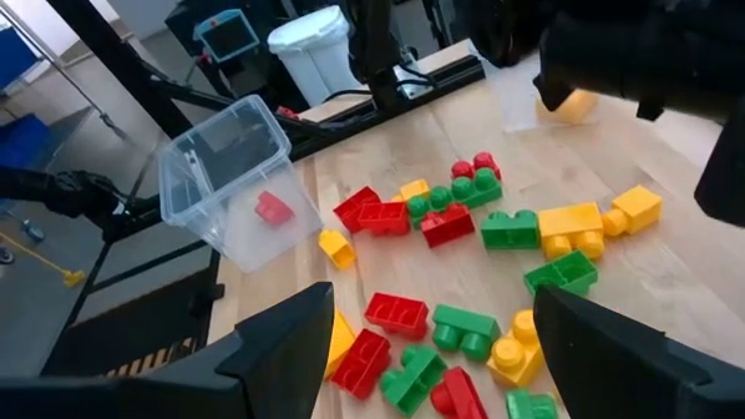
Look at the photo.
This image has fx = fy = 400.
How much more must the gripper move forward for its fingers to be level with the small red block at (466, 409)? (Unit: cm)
17.3 centimeters
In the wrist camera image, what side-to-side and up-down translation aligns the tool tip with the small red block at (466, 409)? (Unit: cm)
4.6 centimeters to the right, 21.3 centimeters down
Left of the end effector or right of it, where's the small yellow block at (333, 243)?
left
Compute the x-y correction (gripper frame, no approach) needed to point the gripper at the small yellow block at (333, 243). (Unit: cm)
10.2 centimeters to the left, 15.7 centimeters down
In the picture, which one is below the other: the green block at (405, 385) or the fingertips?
the green block at (405, 385)
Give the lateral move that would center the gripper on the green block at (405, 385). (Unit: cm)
0.6 centimeters to the left
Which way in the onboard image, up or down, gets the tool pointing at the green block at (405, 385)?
down
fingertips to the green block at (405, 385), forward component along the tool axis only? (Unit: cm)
20.4 centimeters
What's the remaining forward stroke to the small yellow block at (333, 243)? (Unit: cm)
40.5 centimeters
